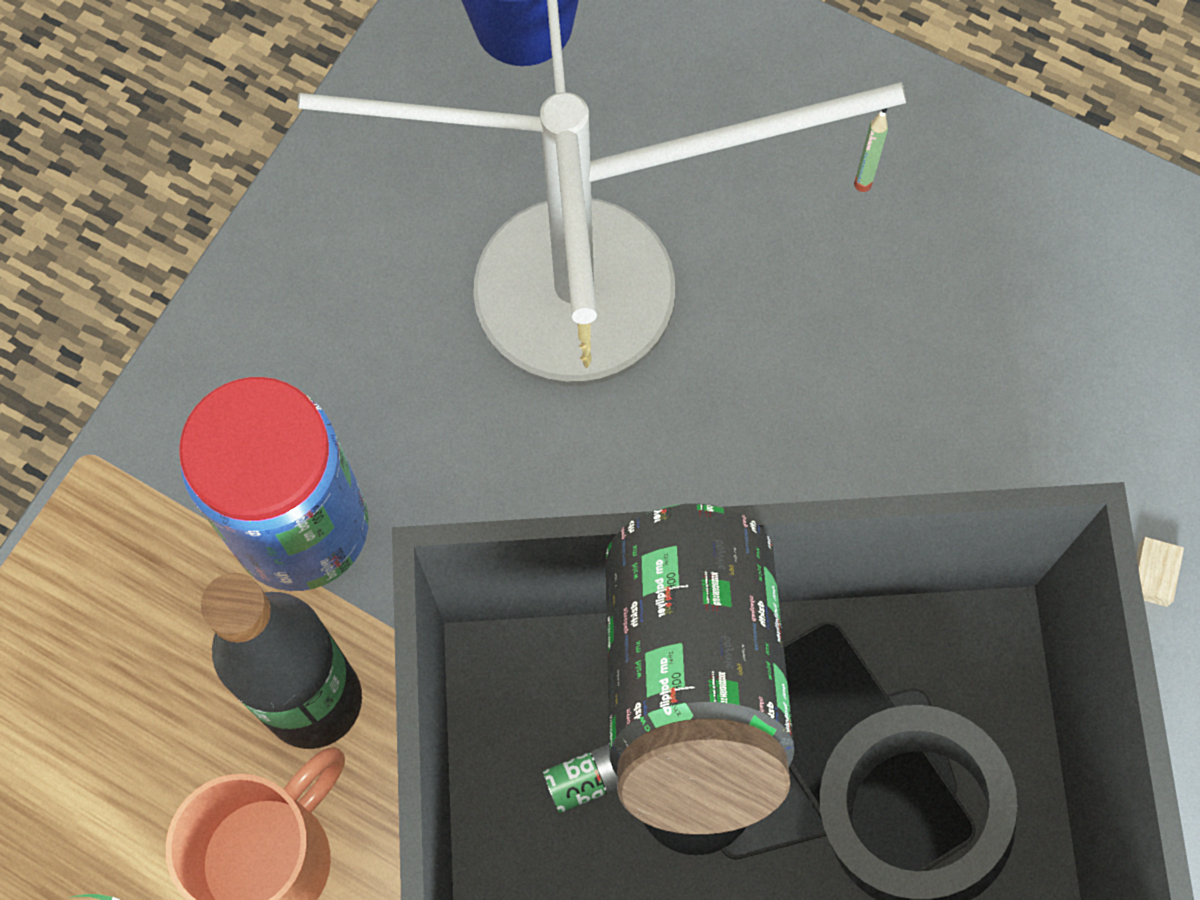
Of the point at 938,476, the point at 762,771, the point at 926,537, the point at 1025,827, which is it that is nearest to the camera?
the point at 762,771

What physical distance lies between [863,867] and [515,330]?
1.300 feet

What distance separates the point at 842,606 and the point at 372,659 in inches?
11.22

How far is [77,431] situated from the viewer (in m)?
1.847

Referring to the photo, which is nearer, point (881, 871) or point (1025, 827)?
point (881, 871)

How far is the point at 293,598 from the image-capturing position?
0.928 meters

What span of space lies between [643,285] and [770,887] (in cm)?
38.0

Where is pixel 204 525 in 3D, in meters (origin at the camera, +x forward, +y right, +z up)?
(1.093, -0.244, -0.047)

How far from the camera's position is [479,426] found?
1.113 meters

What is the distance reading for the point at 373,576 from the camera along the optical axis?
3.548 ft

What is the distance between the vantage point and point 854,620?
106.6 cm

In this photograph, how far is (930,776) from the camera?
1019 millimetres

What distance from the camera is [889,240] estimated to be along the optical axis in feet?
3.781

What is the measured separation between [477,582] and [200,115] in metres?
1.145

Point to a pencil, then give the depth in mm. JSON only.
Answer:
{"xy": [871, 153], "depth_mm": 989}

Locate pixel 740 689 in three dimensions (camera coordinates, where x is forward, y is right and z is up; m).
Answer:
(0.816, 0.065, -0.110)

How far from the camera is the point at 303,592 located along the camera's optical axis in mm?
1078

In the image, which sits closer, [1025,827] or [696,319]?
[1025,827]
